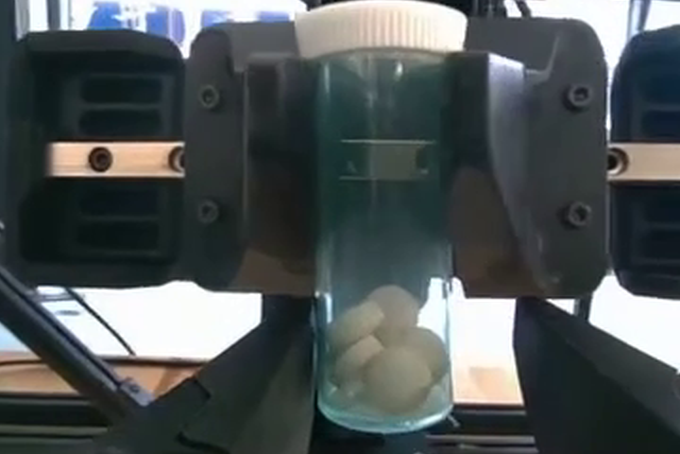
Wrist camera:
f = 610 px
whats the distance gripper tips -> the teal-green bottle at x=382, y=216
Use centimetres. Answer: Roughly 2.5 cm.
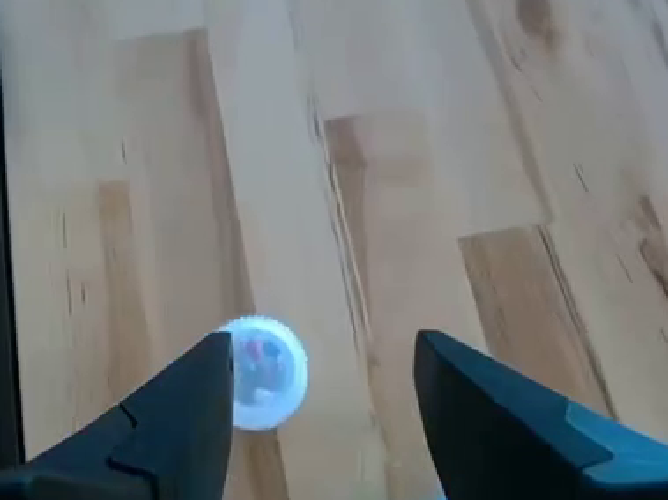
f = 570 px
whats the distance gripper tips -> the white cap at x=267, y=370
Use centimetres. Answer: Roughly 11.4 cm.
